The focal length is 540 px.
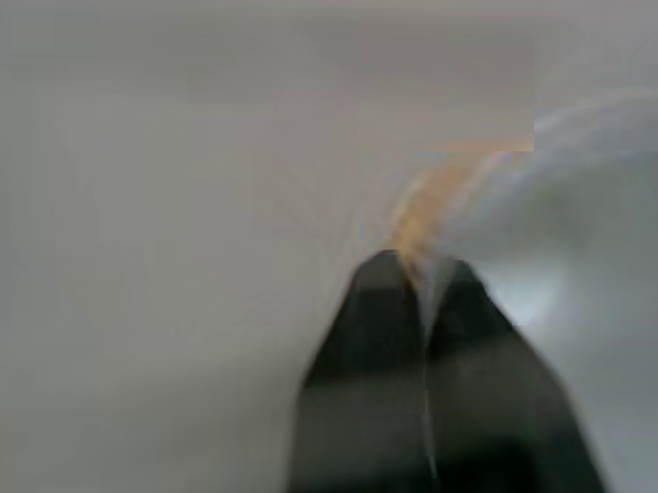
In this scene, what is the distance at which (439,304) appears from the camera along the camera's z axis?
76 mm

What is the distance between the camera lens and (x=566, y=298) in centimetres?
12.8

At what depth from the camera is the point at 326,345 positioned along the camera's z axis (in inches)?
2.80

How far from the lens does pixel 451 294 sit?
3.01 inches

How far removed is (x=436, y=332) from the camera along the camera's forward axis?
7.2 cm

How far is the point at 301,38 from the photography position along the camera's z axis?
159mm

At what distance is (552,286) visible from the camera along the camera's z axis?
0.130 meters

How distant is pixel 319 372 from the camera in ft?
0.223
